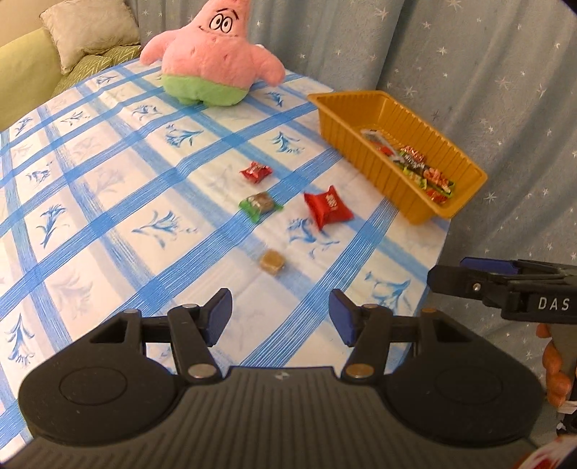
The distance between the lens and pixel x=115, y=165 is 32cm.
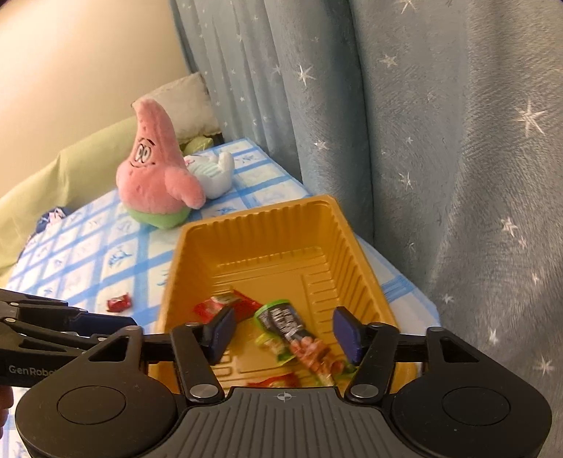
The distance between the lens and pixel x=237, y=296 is 30cm.
